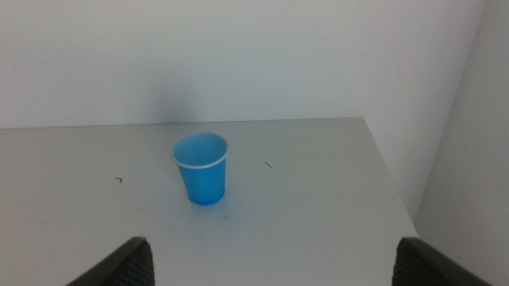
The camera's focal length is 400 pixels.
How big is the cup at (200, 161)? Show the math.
Real size ≈ 9.4 cm
Opposite edges: (200, 132), (200, 204)
Size in pixels = 204 − 132 = 72 px
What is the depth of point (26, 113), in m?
0.663
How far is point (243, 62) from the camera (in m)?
0.613
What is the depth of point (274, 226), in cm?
49.1
